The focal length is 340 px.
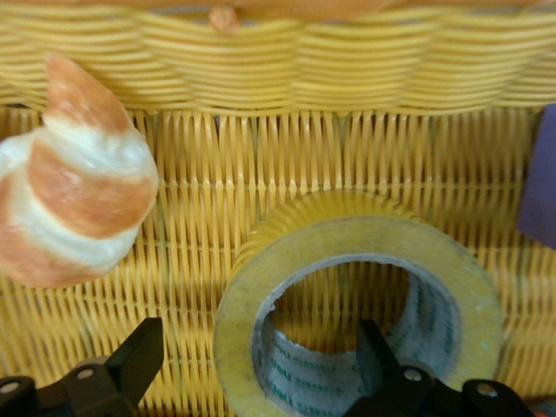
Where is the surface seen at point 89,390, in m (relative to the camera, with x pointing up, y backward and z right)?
(-0.053, -0.099, -0.057)

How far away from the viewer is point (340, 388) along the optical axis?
165 millimetres

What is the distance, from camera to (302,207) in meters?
0.144

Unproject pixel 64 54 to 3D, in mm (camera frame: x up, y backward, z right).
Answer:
(55, -117, -76)

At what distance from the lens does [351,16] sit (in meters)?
0.100

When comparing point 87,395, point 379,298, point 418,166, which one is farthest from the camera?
point 379,298

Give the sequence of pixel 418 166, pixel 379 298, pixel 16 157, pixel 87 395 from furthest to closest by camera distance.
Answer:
pixel 379 298
pixel 418 166
pixel 16 157
pixel 87 395

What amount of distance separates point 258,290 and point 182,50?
89mm

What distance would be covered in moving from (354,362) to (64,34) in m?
0.190

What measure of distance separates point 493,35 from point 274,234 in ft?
0.324

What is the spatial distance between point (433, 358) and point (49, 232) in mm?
162

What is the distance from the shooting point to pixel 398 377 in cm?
10.6

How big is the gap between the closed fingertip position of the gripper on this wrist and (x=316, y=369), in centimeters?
3.6

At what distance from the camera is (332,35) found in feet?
0.352

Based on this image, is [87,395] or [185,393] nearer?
[87,395]

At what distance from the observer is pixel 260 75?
12.7 centimetres

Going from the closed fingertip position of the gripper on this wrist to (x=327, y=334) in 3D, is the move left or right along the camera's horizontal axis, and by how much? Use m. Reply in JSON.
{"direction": "right", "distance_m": 0.036}

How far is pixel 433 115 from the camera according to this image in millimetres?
154

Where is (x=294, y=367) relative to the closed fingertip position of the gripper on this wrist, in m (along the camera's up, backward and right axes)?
(-0.015, -0.004, 0.017)

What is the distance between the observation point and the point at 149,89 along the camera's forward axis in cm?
13.8

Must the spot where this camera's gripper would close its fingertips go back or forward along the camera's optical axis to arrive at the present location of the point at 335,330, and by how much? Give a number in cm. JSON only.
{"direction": "forward", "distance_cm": 1.9}

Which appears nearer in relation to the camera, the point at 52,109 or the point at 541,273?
the point at 52,109

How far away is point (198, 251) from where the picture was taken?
173 mm

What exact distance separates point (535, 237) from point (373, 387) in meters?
0.103

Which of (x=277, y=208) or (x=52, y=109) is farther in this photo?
(x=277, y=208)

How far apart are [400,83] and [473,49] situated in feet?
0.089

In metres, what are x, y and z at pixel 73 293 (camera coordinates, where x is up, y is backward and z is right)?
(-0.043, -0.177, -0.110)
